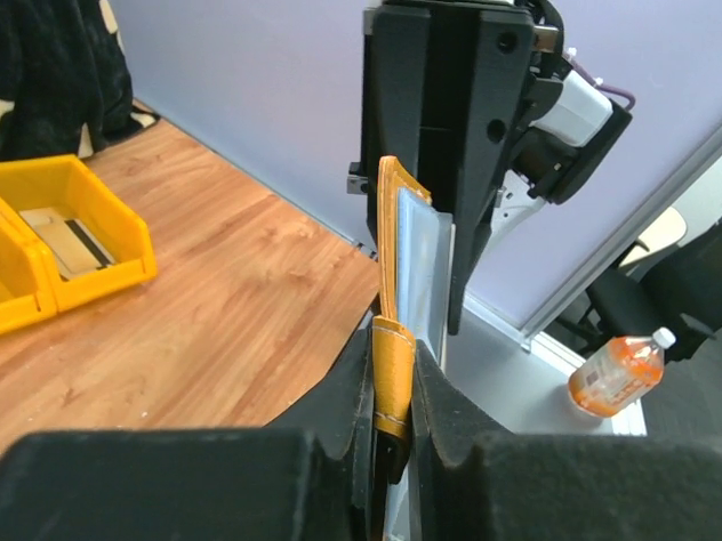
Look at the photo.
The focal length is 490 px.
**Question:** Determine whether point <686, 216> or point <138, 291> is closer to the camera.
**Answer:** point <138, 291>

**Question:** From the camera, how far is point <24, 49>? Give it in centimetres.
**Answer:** 59 cm

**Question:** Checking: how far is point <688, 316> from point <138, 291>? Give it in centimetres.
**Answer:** 223 cm

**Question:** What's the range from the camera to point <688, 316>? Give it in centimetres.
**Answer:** 205 cm

